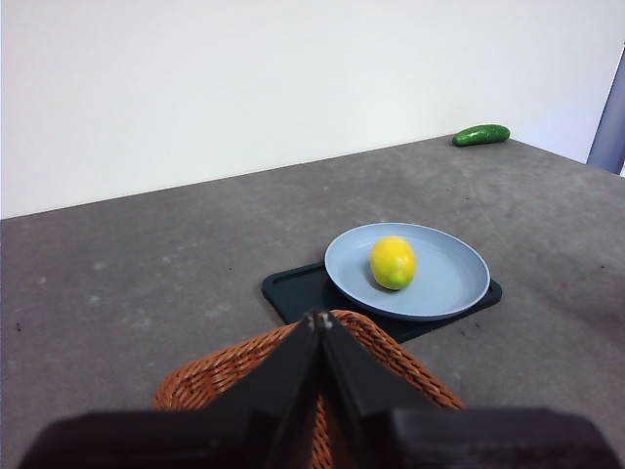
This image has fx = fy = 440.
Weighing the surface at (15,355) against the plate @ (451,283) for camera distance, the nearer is the surface at (15,355).
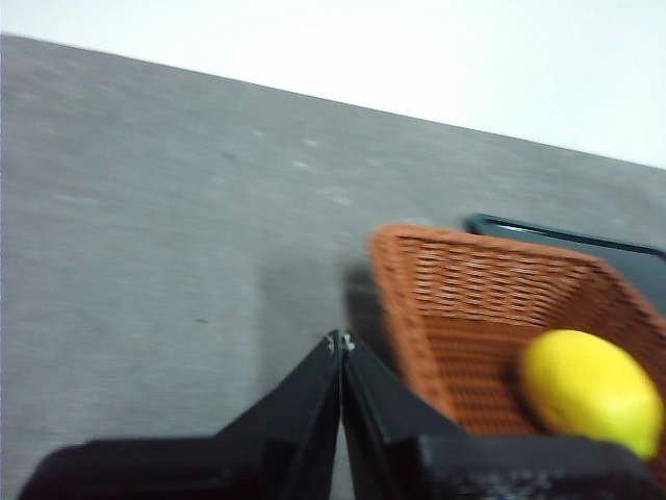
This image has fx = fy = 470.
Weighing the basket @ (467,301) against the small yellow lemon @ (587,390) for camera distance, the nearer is the small yellow lemon.
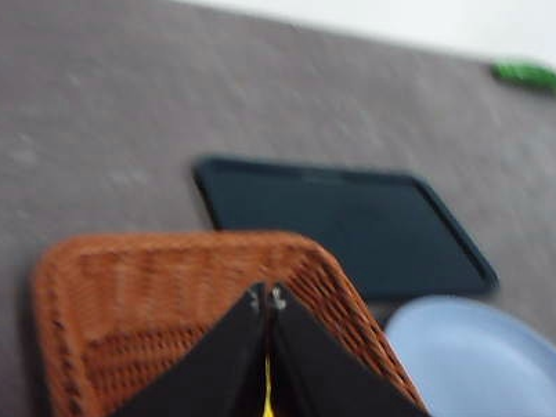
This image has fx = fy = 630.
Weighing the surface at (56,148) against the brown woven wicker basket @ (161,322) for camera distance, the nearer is the brown woven wicker basket @ (161,322).
